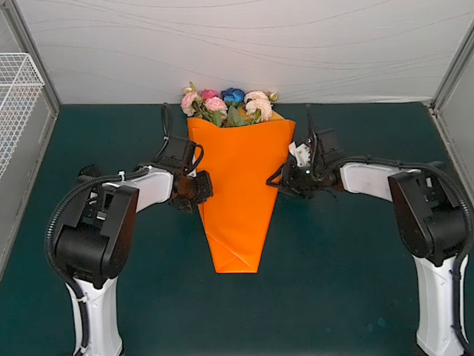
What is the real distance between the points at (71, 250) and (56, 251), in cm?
2.3
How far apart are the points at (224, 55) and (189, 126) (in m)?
0.22
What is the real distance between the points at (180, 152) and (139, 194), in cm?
28.5
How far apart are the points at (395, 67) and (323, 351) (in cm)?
80.4
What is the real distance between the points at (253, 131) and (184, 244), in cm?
36.7
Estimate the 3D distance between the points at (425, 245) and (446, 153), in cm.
67.3
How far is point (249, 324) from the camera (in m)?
0.85
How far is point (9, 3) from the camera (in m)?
0.97
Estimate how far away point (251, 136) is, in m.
1.14
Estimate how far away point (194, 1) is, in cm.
99.9
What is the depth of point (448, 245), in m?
0.58
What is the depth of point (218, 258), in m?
0.92
